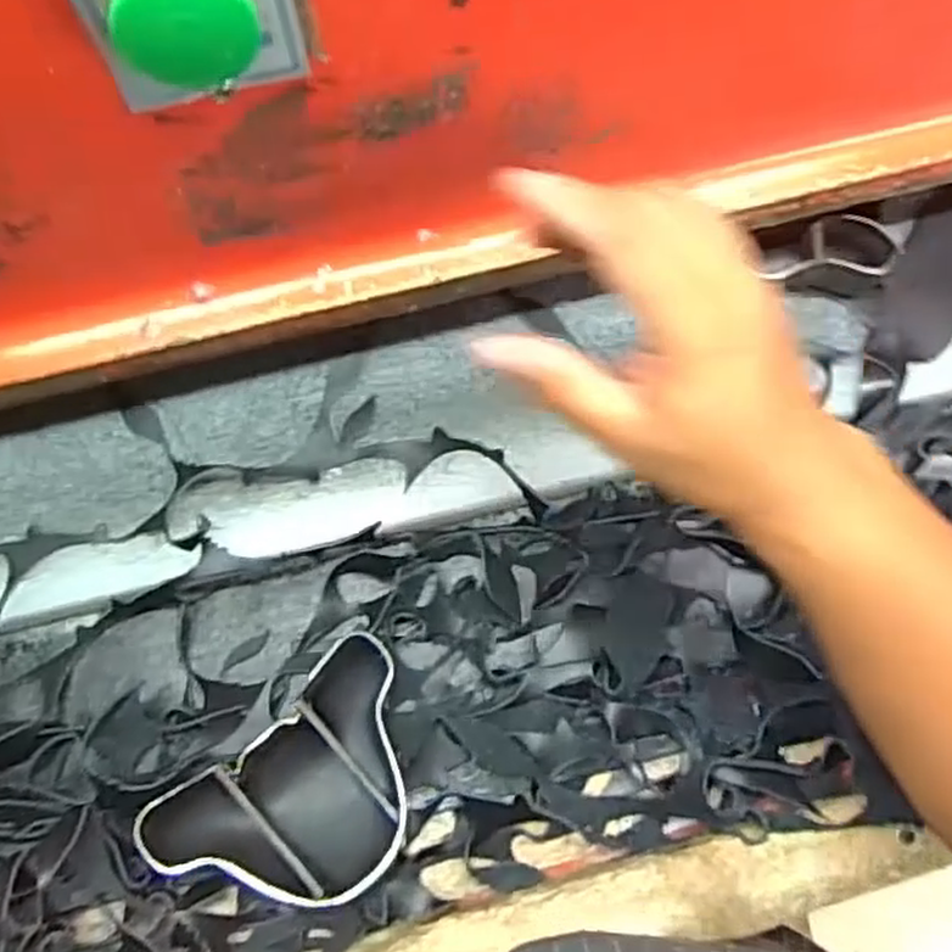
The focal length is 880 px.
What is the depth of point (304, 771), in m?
0.408
